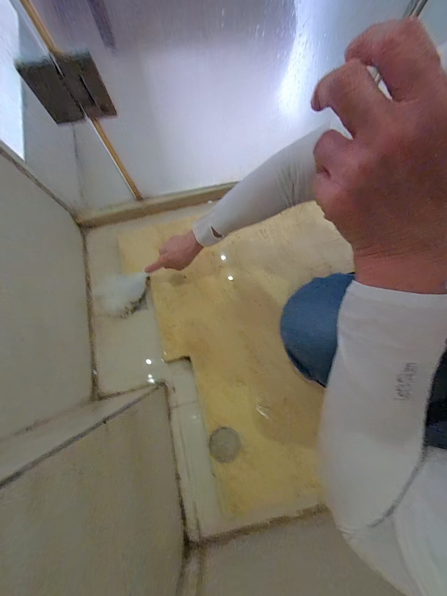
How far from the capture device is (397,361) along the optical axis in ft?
0.476

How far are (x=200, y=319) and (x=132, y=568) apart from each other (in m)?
0.456

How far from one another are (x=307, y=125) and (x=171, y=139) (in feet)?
1.130

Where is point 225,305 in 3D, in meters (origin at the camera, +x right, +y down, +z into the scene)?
(0.006, 0.021, 0.579)

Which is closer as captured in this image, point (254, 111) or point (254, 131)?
point (254, 111)

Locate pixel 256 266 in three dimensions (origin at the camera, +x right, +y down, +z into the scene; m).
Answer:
(0.099, -0.094, 0.613)

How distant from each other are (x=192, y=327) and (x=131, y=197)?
0.426 meters

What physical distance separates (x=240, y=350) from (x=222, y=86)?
0.601 metres

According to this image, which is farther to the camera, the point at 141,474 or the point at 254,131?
the point at 254,131

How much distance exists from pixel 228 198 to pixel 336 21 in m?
0.359

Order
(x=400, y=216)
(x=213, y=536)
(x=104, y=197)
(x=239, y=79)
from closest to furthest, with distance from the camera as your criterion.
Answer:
1. (x=400, y=216)
2. (x=239, y=79)
3. (x=213, y=536)
4. (x=104, y=197)

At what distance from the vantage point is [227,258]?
61.0 centimetres

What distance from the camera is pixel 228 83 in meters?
0.423

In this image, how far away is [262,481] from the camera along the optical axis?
0.476 meters

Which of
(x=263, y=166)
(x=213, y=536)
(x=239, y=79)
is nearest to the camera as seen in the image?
(x=263, y=166)

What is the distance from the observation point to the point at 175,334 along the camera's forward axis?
561 mm

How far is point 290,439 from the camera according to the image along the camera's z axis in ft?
1.630

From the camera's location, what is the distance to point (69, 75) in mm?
336

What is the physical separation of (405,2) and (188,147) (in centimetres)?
46.5

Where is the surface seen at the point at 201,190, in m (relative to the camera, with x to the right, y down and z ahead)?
(-0.069, -0.340, 0.650)

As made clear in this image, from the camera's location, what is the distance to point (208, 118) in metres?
0.511

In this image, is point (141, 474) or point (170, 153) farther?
point (170, 153)

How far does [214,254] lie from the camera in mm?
606
